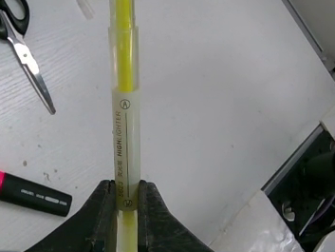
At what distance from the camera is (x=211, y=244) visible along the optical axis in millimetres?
459

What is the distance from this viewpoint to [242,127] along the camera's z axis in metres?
0.556

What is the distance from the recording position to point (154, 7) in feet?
1.772

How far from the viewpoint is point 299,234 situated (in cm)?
54.4

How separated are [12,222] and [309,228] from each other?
0.425 meters

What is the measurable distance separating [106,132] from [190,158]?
0.392ft

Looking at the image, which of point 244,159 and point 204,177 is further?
point 244,159

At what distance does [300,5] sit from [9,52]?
1.954ft

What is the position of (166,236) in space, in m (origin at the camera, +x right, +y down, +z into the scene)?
(0.000, 0.026, 0.088)

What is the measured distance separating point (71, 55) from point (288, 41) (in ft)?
1.359

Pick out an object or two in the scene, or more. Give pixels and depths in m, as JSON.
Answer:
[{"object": "thin yellow pen", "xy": [123, 76], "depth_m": 0.121}]

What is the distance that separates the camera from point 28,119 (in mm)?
391

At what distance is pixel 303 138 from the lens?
2.039 ft

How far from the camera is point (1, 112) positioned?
1.239ft

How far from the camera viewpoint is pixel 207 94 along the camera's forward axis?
1.771 feet

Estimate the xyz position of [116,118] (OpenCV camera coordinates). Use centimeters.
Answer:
(-1.8, -0.3, 12.8)

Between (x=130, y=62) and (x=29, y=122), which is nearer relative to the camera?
(x=130, y=62)

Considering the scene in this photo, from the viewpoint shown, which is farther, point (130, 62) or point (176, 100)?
point (176, 100)
